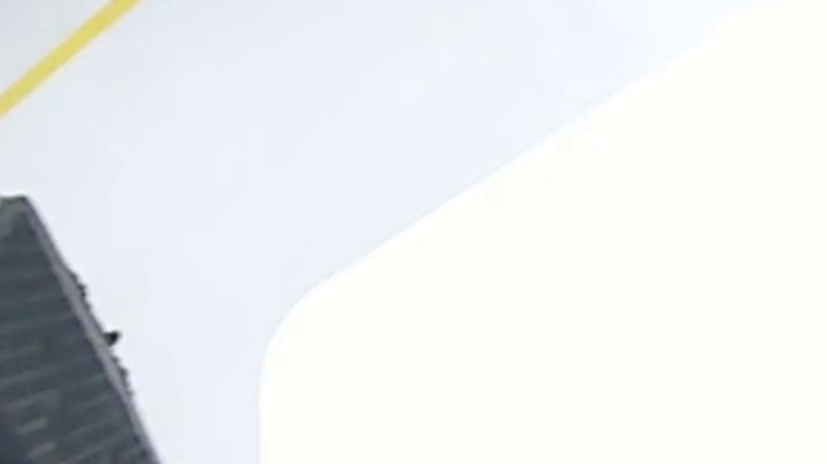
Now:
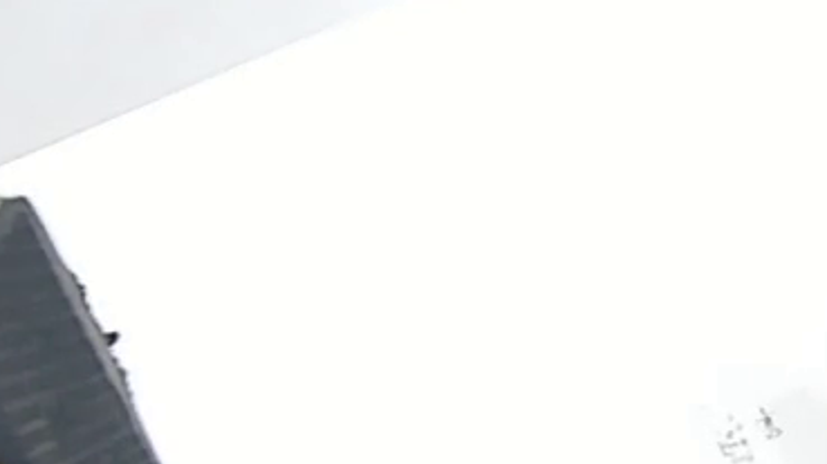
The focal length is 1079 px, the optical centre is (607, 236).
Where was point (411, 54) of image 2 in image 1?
[723, 87]
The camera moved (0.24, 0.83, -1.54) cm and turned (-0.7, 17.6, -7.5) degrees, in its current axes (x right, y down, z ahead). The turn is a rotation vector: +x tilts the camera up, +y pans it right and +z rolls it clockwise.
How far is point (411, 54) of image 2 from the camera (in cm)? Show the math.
In image 1: (723, 87)
Lens distortion: small
Corrected for the turn = (723, 87) rotated by (0.7, -17.6, 7.5) degrees = (409, 66)
Disparity in y = 66 − 54 = 12 px
Pixels from centre = 66 − 236 = -170 px
Depth = (focal length × move down − pixels from centre × move ahead) / disparity = (1079 × 0.83 − (-170) × (-1.54)) / 12 = (895.57 − 261.8) / 12 = 633.77 / 12 = 52.8 cm
